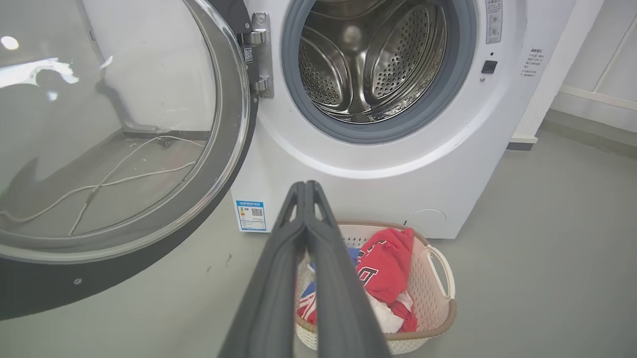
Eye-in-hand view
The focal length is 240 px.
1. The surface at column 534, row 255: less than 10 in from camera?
no
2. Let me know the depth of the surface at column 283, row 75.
Roughly 18.0 in.
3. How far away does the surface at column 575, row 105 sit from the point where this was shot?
Estimated at 54.5 in.
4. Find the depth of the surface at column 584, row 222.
About 30.9 in.
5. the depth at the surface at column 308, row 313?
17.1 in or so.
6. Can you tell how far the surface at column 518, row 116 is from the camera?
The depth is 18.3 in.
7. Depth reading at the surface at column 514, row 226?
It's 30.3 in away.
